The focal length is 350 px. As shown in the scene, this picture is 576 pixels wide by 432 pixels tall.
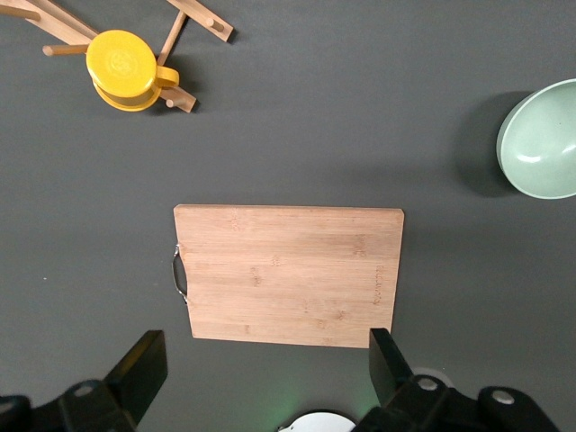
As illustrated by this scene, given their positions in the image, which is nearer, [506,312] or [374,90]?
[374,90]

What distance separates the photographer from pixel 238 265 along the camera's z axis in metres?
0.54

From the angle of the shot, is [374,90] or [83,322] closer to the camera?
[374,90]

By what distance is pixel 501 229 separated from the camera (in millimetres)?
487

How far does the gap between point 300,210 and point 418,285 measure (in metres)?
0.22

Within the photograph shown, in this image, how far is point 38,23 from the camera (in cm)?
39.0

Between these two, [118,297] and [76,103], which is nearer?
[76,103]

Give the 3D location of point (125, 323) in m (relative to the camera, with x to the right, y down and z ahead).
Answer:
(-0.293, 0.184, 0.615)

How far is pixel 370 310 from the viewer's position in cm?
54.3

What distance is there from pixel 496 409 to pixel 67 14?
0.56 meters

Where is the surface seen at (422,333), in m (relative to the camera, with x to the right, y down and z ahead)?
(0.213, 0.184, 0.561)

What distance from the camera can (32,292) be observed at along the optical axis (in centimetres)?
61.0

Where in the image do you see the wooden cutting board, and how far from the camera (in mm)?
(288, 274), 533 mm

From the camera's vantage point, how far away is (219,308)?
570 millimetres

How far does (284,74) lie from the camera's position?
1.449 feet

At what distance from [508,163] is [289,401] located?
535 millimetres

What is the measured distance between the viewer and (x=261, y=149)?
1.574ft

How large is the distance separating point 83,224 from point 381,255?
0.47 metres
